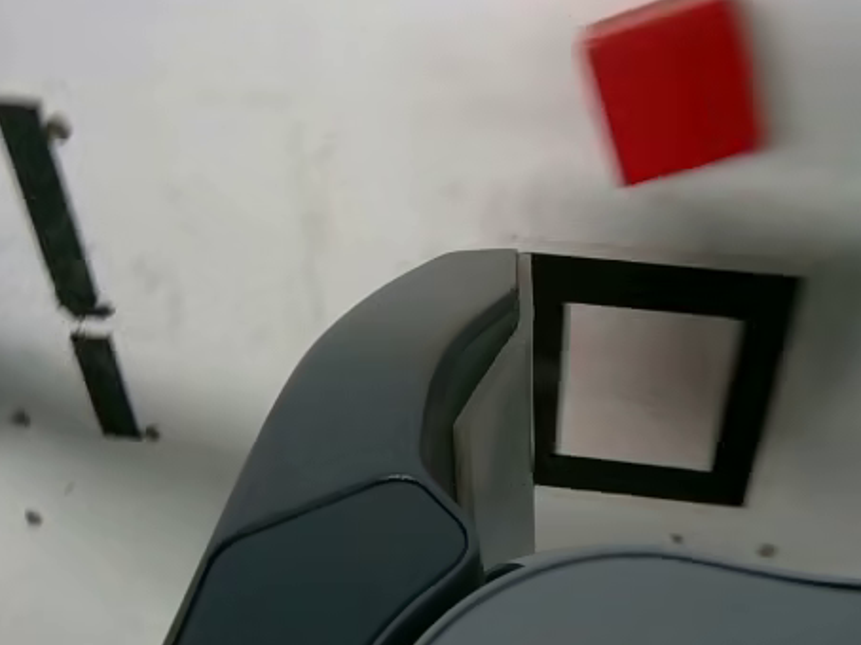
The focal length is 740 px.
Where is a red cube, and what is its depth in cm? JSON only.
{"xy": [674, 80], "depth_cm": 19.9}
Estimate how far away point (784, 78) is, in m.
0.222
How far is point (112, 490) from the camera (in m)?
0.349
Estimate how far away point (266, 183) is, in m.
0.260
